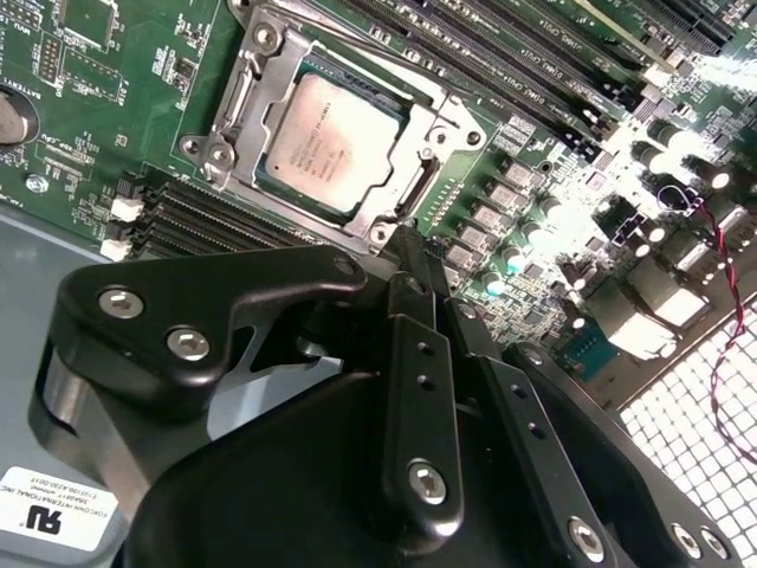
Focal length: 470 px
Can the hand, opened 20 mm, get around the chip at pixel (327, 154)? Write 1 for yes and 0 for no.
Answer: 0
